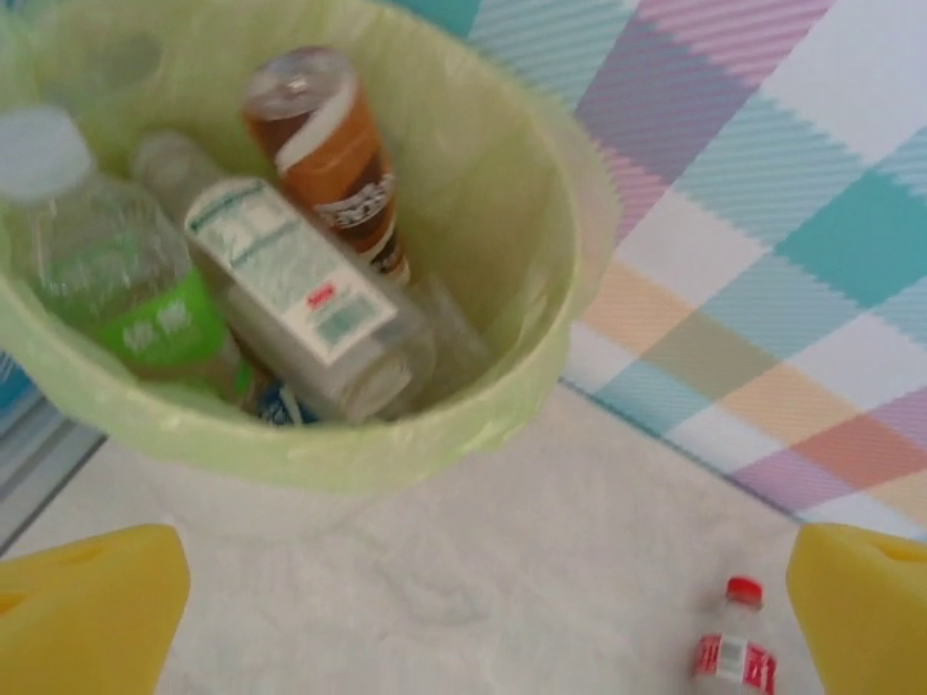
1. Between the claim that the bottle near column 335, row 330 is further left than the white cap near column 46, row 158 and the claim that the white cap near column 46, row 158 is further left than the bottle near column 335, row 330, which is mistaken, the second claim or the first claim?
the first claim
2. Which side edge of the image is the white cap near column 46, row 158 not nearer to than the bottle near column 335, row 330, left or right?
right
3. Suppose a haze effect is added that grows stronger toward the top of the picture; which of the white cap near column 46, row 158 or the bottle near column 335, row 330 looks hazier?
the white cap
